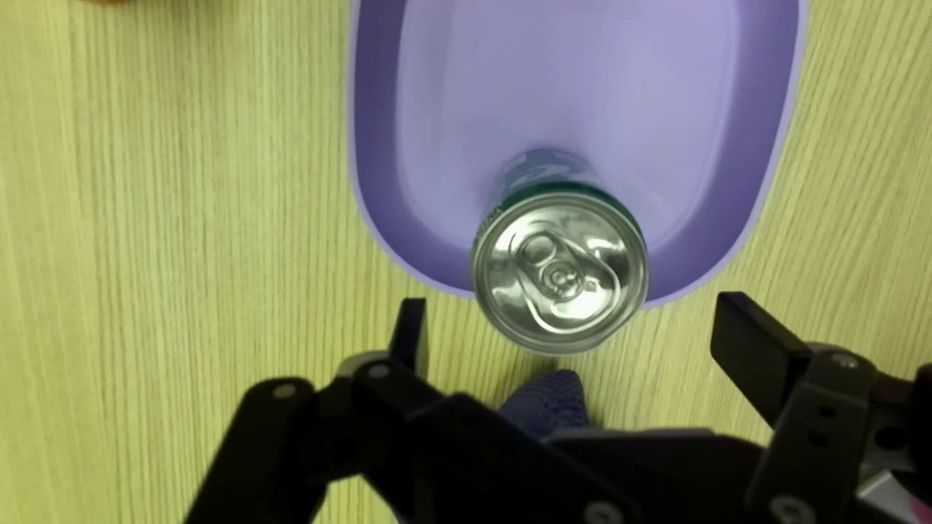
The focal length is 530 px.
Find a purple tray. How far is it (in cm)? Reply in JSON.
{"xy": [645, 84], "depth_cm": 24.7}
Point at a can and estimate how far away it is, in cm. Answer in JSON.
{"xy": [558, 268], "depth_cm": 16.3}
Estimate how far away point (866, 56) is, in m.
0.241
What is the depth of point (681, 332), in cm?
28.4
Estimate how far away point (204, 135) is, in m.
0.266
